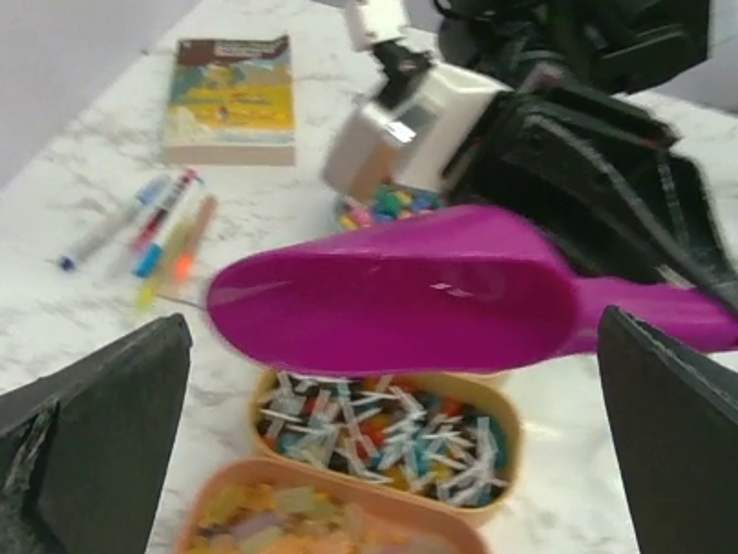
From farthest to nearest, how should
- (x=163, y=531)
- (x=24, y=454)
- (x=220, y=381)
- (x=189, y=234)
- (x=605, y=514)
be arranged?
(x=189, y=234), (x=220, y=381), (x=605, y=514), (x=163, y=531), (x=24, y=454)

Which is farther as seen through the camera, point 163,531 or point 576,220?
point 163,531

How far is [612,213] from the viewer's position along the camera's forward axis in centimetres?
28.4

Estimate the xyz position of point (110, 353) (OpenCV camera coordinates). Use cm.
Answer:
(-4.1, 1.2, 11.7)

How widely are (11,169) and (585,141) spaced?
22.56 inches

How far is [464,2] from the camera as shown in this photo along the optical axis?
0.33m

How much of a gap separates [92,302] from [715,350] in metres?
0.48

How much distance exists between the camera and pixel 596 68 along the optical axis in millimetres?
341

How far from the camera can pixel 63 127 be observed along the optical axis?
0.73 m

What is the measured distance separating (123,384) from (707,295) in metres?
0.24

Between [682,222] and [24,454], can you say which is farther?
[682,222]

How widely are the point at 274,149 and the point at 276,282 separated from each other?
0.53 meters

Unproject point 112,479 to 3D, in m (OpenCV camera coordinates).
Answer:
(-0.039, 0.031, 0.113)

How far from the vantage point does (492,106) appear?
289mm

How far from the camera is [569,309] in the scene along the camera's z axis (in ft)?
0.74

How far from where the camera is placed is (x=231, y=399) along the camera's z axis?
0.55m

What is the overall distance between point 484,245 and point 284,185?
515 mm

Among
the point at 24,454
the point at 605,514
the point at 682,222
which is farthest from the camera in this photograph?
the point at 605,514

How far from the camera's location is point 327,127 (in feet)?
2.53

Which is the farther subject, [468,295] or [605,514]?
[605,514]

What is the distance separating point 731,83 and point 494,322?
0.86 metres

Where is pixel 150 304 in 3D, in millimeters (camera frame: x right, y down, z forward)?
(-179, 22, 597)

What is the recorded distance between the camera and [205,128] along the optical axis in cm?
71.5
